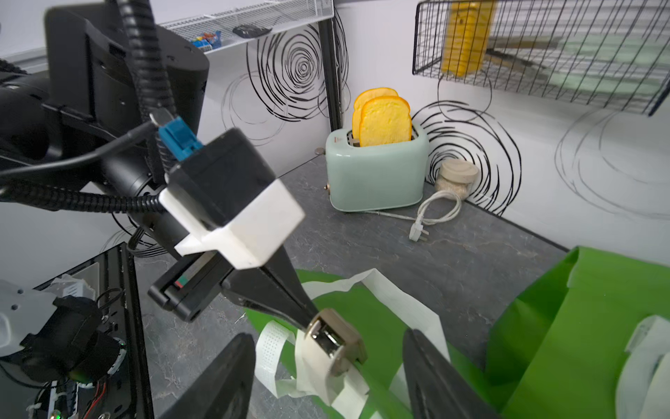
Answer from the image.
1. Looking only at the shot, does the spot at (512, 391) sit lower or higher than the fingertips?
Lower.
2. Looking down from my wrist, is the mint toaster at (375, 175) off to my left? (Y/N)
N.
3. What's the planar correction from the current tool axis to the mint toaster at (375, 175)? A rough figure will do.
Right by 0.10 m, then down by 0.08 m.
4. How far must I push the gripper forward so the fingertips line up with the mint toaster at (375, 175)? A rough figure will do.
0.42 m.
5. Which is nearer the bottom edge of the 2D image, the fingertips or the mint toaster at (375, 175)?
The fingertips.
